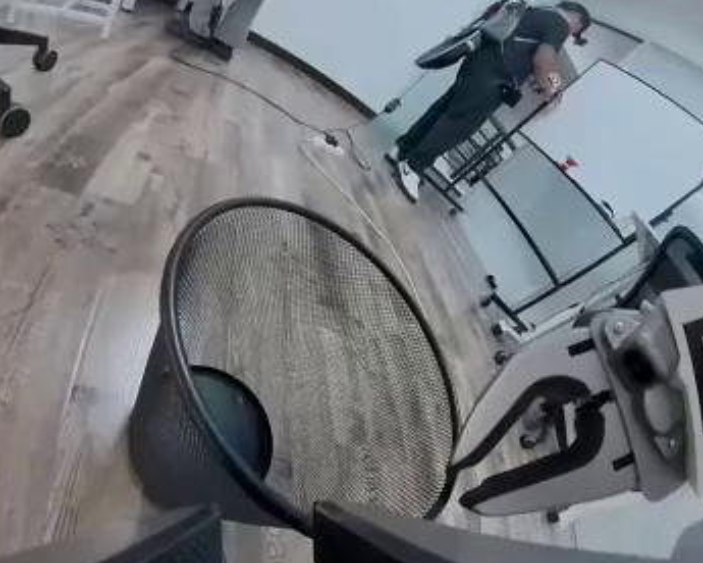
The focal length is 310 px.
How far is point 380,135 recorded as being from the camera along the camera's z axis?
2815 mm

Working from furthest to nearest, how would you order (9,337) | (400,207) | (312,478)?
(400,207), (312,478), (9,337)

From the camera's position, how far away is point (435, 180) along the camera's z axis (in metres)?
2.578

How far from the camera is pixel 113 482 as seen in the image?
210mm

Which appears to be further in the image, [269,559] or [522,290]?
[522,290]

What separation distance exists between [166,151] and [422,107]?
2784 millimetres

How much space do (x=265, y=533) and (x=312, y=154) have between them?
50.59 inches

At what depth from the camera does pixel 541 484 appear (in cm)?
14.3

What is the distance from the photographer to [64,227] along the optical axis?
343mm

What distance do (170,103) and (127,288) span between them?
2.429ft

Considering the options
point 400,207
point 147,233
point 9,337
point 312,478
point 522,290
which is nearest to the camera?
point 9,337

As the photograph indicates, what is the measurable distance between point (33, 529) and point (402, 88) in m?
3.557

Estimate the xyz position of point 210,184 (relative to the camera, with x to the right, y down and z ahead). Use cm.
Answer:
(-30.7, -23.4, 66.1)

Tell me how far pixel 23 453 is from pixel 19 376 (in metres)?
0.090

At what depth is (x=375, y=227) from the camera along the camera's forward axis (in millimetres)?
1198

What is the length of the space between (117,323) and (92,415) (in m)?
0.131

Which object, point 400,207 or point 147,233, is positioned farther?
point 400,207

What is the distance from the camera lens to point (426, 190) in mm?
2595

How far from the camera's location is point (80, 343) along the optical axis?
272 mm

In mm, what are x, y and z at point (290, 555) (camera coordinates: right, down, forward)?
(-59, 352, 295)

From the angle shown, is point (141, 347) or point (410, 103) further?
point (410, 103)

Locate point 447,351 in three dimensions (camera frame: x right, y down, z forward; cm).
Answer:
(31.8, 21.8, 100.9)

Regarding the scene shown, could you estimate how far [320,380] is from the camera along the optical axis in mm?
525
